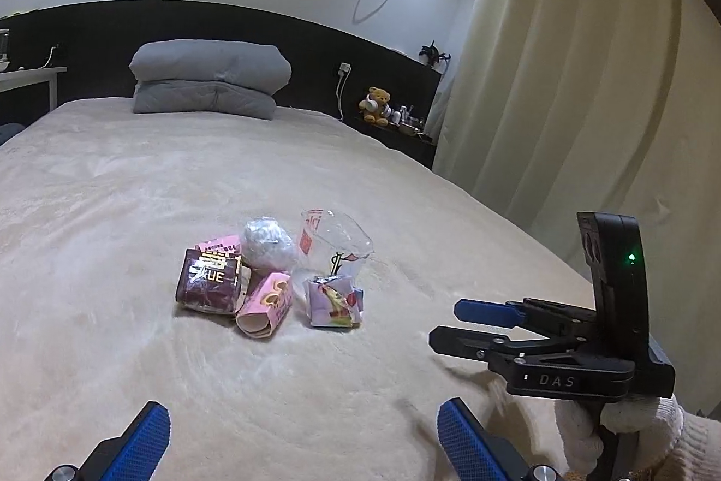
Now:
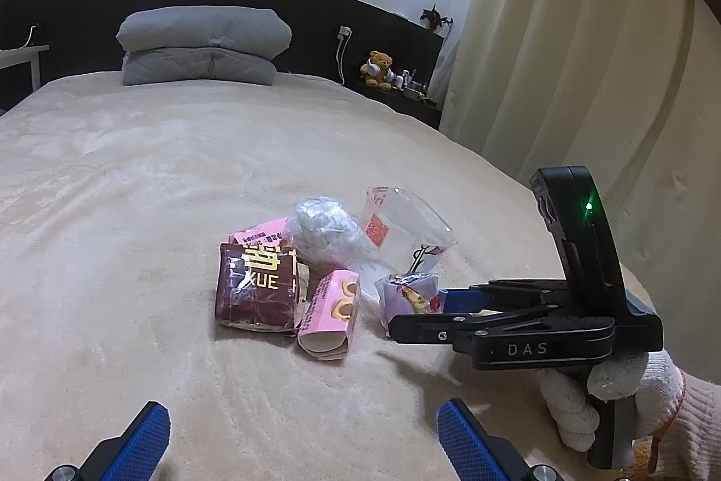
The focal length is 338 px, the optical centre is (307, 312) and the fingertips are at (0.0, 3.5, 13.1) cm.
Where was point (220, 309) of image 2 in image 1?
[179, 293]
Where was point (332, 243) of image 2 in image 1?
[269, 251]
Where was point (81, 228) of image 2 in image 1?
[88, 234]
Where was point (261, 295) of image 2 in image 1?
[210, 285]
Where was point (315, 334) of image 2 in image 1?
[246, 315]
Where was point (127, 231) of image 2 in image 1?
[122, 239]
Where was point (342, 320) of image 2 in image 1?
[266, 306]
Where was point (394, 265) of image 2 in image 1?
[317, 269]
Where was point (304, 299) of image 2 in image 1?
[244, 292]
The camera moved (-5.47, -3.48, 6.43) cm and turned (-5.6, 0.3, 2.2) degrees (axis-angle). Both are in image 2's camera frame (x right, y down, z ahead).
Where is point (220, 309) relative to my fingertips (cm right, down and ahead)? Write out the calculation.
In image 1: (179, 293)
Lens distortion: too large to triangulate
Depth ≈ 19.0 cm
Right of the camera = (x − centre x) × depth ÷ focal length = (220 − 307) × 19.0 ÷ 338 = -4.9 cm
Down from the camera = (y − centre y) × depth ÷ focal length = (309 − 312) × 19.0 ÷ 338 = -0.2 cm
Offset = (right, down, depth) − fingertips = (-4.9, -0.2, 19.0) − (0.0, 3.5, 13.1) = (-4.9, -3.7, 5.9) cm
Between the fingers? no
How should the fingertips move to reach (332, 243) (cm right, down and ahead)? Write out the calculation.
In image 1: (269, 251)
Lens distortion: small
Corrected for the turn = (269, 251) rotated by (5.6, -0.3, -2.2) degrees = (263, 218)
Shift in x = 263 − 332 = -69 px
Pixels from centre = 263 − 307 = -44 px
Depth = (focal length × move right − pixels from centre × move ahead) ÷ shift = (338 × (-5.47) − (-44) × 6.43) ÷ (-69) = (-1848.86 − (-282.92)) ÷ (-69) = -1565.94 ÷ (-69) = 22.7 cm
Right of the camera = (x − centre x) × depth ÷ focal length = (332 − 307) × 22.7 ÷ 338 = 1.7 cm
Down from the camera = (y − centre y) × depth ÷ focal length = (243 − 312) × 22.7 ÷ 338 = -4.6 cm
Offset = (right, down, depth) − fingertips = (1.7, -4.6, 22.7) − (0.0, 3.5, 13.1) = (1.7, -8.1, 9.6) cm
Between the fingers? no
